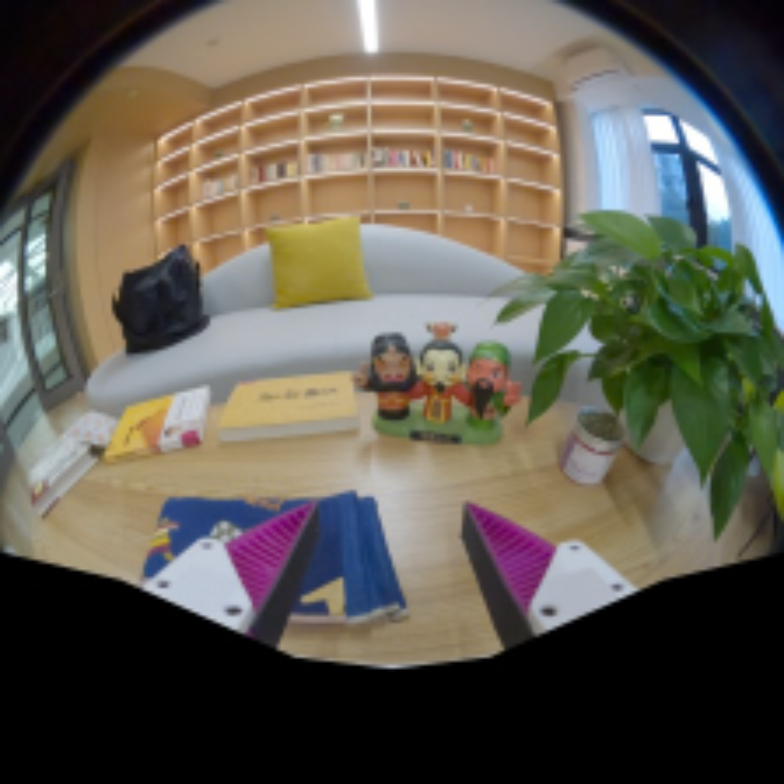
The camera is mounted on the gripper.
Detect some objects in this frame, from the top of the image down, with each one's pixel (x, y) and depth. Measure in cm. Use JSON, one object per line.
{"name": "yellow pillow", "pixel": [313, 264], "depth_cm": 113.8}
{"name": "light gray sofa", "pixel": [418, 278], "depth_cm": 130.9}
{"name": "black leather bag", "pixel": [159, 306], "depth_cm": 79.7}
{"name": "colorful figurine", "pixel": [439, 365], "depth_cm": 36.6}
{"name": "colorful figurine", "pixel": [390, 372], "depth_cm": 37.8}
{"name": "colorful figurine", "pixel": [491, 393], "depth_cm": 36.2}
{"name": "yellow book", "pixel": [320, 404], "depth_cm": 42.8}
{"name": "yellow book", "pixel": [169, 421], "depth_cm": 39.5}
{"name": "small tin can", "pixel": [596, 435], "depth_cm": 29.0}
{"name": "blue folded cloth", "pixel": [348, 579], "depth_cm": 22.4}

